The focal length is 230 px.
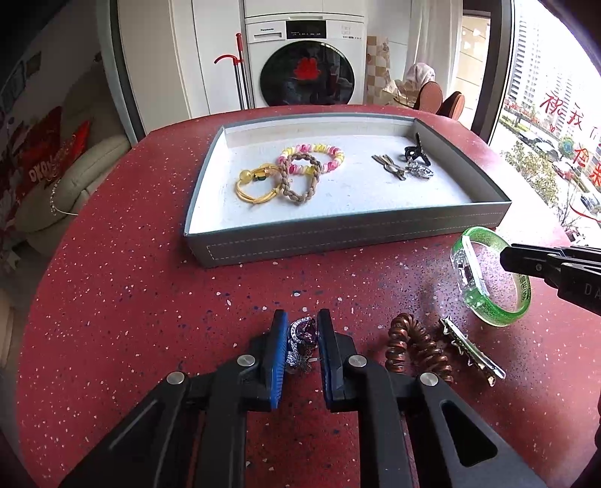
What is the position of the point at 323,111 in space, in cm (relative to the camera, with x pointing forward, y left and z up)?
(37.8, -3.9, 27.6)

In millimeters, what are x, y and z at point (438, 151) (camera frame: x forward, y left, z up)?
(255, -185, 144)

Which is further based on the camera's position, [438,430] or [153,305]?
[153,305]

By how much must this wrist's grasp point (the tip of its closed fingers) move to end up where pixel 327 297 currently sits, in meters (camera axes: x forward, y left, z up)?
(0.015, -0.016, 0.009)

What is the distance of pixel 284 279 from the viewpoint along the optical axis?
15.6cm

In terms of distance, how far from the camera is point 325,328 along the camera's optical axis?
9.5cm

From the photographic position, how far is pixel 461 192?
0.693ft

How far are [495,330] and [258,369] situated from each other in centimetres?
16.4

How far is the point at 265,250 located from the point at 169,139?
37.4 cm

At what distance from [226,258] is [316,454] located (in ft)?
0.446

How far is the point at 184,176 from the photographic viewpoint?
0.251 meters

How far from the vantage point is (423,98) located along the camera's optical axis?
67.0 cm

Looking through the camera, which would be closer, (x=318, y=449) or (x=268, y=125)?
(x=318, y=449)

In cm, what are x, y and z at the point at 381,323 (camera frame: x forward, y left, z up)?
(13.4, -4.9, -4.1)

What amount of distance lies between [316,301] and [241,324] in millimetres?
50

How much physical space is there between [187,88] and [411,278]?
1.114 metres

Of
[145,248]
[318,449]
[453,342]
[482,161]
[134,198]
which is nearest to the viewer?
[318,449]

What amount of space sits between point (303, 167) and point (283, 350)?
7.32 inches

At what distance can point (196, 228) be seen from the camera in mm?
150

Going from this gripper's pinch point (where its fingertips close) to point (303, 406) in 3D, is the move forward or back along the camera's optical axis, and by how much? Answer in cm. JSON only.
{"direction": "back", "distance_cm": 2.5}

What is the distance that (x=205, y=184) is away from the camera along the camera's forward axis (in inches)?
7.20

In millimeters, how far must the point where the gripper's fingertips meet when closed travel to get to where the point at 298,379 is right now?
36

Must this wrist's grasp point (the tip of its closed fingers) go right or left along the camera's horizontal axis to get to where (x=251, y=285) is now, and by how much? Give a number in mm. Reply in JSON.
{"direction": "left", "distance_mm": 35}

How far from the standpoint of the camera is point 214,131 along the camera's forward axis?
342mm

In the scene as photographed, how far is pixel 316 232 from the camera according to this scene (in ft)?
0.485

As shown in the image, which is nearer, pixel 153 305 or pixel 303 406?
pixel 303 406

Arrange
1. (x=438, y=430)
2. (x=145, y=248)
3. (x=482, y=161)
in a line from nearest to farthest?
(x=438, y=430) → (x=145, y=248) → (x=482, y=161)
